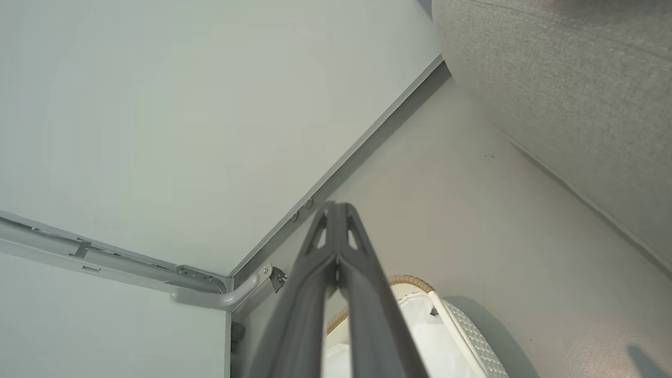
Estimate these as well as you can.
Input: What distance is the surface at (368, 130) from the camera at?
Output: 77.5cm.
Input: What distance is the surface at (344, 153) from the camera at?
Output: 80.2cm.
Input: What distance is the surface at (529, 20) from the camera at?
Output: 23.1cm.
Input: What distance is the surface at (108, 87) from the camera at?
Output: 57.3cm.
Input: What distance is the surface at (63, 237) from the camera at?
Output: 75.6cm.
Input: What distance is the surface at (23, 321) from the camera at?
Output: 53.6cm.
